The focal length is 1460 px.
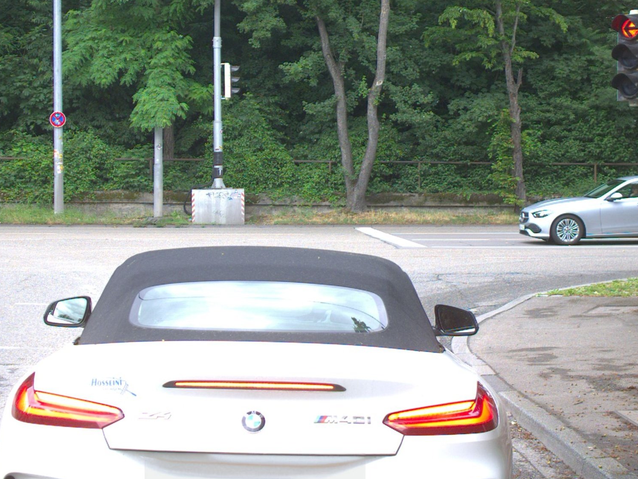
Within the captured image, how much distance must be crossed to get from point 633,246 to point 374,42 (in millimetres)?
13160

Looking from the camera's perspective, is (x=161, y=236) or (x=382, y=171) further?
(x=382, y=171)

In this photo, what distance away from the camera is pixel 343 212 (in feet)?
133

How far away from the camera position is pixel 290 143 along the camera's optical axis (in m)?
42.0

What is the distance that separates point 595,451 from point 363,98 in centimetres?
3271

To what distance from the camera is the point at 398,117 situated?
44.1 metres

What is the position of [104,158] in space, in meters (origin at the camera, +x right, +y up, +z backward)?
(-6.02, 2.25, -40.86)

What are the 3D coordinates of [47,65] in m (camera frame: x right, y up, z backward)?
(-7.94, 5.04, -42.54)

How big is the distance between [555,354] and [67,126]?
2747 cm

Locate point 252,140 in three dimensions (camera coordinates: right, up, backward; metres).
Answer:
(-1.87, 2.76, -41.13)

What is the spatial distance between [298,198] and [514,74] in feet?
25.6

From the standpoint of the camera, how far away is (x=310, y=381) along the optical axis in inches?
189

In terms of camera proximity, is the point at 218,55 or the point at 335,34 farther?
the point at 218,55

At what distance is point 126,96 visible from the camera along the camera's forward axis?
43.2 metres

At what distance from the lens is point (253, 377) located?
16.0ft

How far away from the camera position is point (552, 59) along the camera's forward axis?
4286 centimetres

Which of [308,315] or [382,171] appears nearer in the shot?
[308,315]

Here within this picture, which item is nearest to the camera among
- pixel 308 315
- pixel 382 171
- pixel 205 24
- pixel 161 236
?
pixel 308 315

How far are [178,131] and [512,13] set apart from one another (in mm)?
9978

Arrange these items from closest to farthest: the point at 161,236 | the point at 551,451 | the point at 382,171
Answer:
the point at 551,451
the point at 161,236
the point at 382,171

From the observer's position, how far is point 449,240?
1276 inches

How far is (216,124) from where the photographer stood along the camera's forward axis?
136 ft

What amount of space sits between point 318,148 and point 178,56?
16.7 ft
